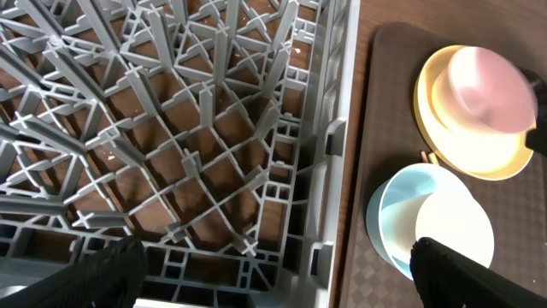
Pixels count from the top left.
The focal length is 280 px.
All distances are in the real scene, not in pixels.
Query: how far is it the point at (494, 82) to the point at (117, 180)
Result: 43.7 cm or so.
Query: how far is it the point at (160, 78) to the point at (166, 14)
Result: 7.4 cm or so.
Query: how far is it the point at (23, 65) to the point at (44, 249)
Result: 15.7 cm or so.
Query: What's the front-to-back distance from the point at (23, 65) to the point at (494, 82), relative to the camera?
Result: The point at (494, 82) sits 10.2 cm further back.
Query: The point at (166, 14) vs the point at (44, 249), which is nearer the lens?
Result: The point at (44, 249) is the nearer one.
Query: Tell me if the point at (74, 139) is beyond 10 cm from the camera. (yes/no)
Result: Yes
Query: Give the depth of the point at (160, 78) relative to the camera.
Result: The point at (160, 78) sits about 29.2 cm away.
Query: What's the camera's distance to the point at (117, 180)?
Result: Roughly 26.1 cm.
